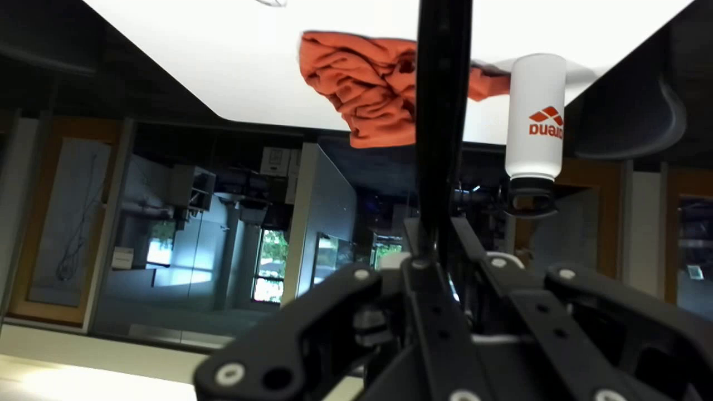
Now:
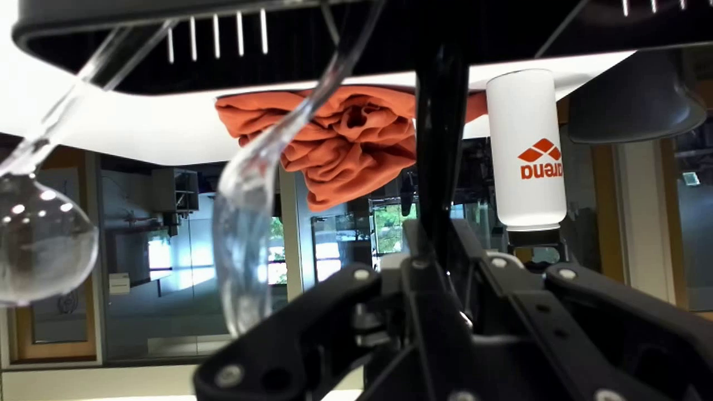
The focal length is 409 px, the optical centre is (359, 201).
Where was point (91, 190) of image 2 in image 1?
[118, 168]
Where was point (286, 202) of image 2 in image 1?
[297, 217]
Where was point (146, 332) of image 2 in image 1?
[133, 316]
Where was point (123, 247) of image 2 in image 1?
[134, 227]
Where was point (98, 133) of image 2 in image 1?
[195, 56]
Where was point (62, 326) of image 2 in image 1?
[58, 291]
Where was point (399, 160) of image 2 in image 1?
hidden
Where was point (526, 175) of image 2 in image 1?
[532, 131]
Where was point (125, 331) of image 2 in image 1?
[116, 309]
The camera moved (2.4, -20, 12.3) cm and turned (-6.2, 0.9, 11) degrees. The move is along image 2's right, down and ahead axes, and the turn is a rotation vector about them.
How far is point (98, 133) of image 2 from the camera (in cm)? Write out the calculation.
In image 1: (195, 56)
Lens distortion: small
With the camera's turn undone = (195, 56) rotated by (6.2, -0.9, -11) degrees = (150, 40)
Disparity in y = 40 - 133 = -93 px
Pixels from centre = 40 - 201 = -161 px
Depth = (focal length × move down - pixels from centre × move ahead) / disparity = (409 × (-20) - (-161) × 12.3) / (-93) = (-8180 - (-1980.3)) / (-93) = -6199.7 / (-93) = 66.7 cm
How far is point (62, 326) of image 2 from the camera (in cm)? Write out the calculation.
In image 1: (58, 291)
Lens distortion: small
With the camera's turn undone = (58, 291) rotated by (6.2, -0.9, -11) degrees = (74, 302)
Disparity in y = 302 - 326 = -24 px
Pixels from centre = 302 - 201 = 101 px
Depth = (focal length × move down - pixels from centre × move ahead) / disparity = (409 × (-20) - 101 × 12.3) / (-24) = (-8180 - 1242.3) / (-24) = -9422.3 / (-24) = 392.6 cm
